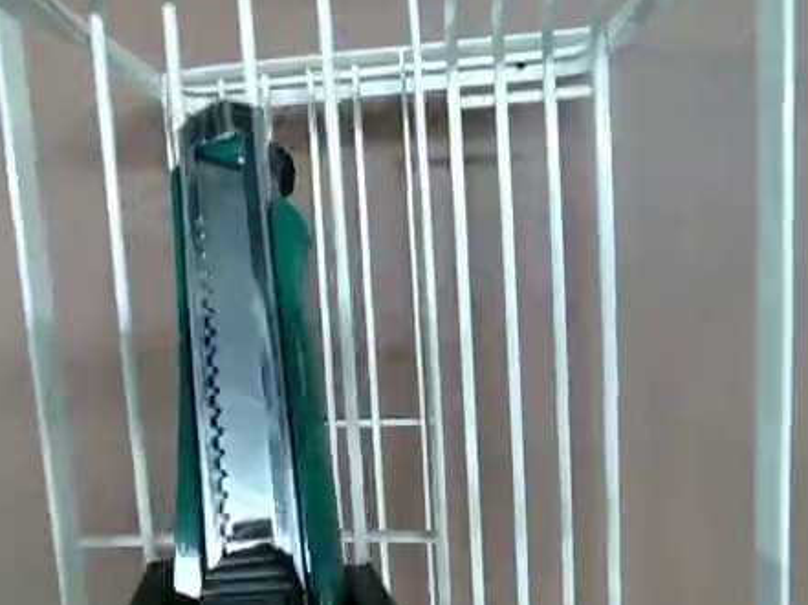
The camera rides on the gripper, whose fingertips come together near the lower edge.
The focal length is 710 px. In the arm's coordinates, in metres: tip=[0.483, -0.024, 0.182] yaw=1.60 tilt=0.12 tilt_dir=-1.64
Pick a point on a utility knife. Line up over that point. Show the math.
Utility knife: at (248, 358)
Spot straight below the gripper: (271, 589)
Gap right in the picture ≈ -0.002 m
Gap up in the picture ≈ 0.052 m
Picture right, in the arm's axes = (cos(yaw), sin(yaw)) = (cos(1.60), sin(1.60)) = (-0.029, 1.000)
Picture up, in the arm's axes = (-sin(yaw), cos(yaw)) = (-1.000, -0.029)
Move = gap right × picture right + gap up × picture up = -0.002 × (-0.029, 1.000) + 0.052 × (-1.000, -0.029) = (-0.052, -0.004) m
New position = tip + move = (0.483, -0.024) + (-0.052, -0.004) = (0.431, -0.028) m
Length of the move = √((-0.052)² + (-0.004)²) = 0.052 m
Already lined up (within 0.02 m)? 0.052 ≥ 0.02, so no
